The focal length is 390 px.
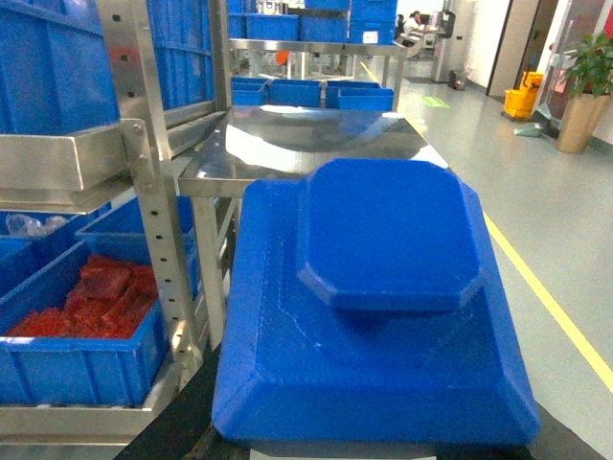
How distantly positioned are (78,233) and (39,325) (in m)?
0.378

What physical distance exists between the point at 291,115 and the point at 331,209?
1.175m

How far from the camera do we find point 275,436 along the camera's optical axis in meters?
0.063

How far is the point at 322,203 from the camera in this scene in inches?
2.41

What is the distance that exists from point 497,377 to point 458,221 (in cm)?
2.5

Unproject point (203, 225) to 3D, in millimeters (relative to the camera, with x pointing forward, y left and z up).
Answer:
(779, 225, 27)

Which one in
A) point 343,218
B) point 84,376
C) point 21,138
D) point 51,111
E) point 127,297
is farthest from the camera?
point 127,297

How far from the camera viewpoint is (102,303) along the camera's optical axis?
98.4cm

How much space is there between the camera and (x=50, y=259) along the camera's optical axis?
1.194 m

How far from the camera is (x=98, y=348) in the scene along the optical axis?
71.8 centimetres

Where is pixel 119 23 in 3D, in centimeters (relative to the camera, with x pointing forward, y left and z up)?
(52.5, 26.8, 29.5)

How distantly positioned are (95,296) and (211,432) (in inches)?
43.07

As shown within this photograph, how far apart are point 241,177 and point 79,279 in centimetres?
68.0

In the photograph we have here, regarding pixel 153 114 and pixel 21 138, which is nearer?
pixel 21 138

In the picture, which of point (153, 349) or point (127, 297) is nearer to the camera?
point (153, 349)

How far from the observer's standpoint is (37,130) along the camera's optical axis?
541mm

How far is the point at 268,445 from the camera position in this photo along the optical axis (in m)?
0.065

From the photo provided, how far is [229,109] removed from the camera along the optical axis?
1.218m

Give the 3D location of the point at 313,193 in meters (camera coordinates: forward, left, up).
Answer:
(0.062, 0.000, 0.007)

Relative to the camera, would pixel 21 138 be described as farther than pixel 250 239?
Yes

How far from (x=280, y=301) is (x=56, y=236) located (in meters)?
1.407

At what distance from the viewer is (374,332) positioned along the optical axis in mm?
62

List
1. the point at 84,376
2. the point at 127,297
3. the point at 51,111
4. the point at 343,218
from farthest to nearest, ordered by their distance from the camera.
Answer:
1. the point at 127,297
2. the point at 84,376
3. the point at 51,111
4. the point at 343,218
